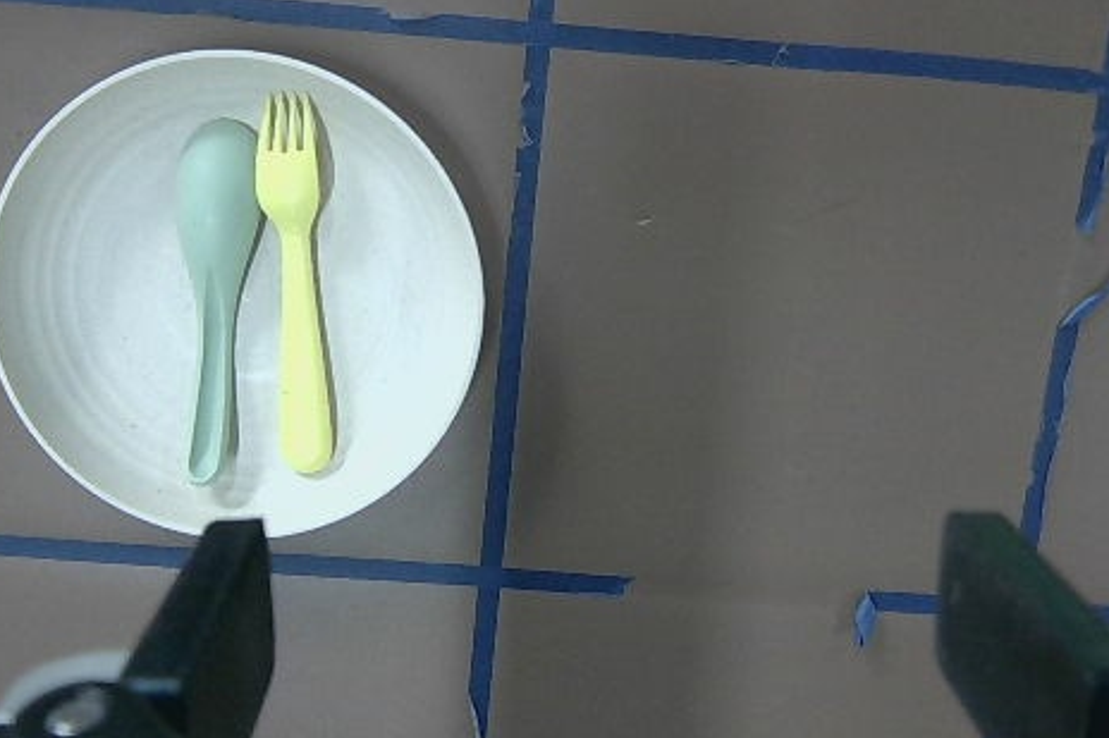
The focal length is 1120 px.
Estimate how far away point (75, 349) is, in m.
0.457
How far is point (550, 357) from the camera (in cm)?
47.5
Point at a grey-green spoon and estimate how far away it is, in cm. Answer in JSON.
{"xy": [218, 197], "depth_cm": 44.0}
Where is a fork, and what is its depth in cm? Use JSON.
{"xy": [288, 137], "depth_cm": 43.7}
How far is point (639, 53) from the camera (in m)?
0.450
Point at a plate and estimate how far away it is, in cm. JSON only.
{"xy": [84, 280], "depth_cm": 45.5}
